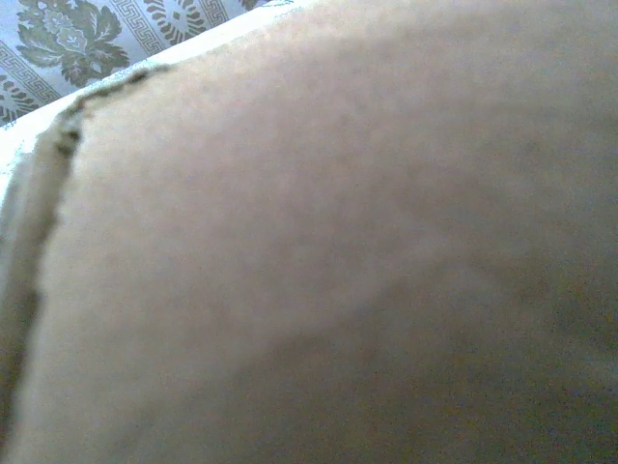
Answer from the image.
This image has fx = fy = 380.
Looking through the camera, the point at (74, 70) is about 27.5 cm away.
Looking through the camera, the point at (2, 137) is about 26.5 cm away.
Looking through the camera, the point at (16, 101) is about 27.9 cm away.
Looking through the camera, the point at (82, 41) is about 26.1 cm away.
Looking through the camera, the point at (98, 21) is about 25.4 cm away.
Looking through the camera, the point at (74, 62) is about 27.0 cm away.
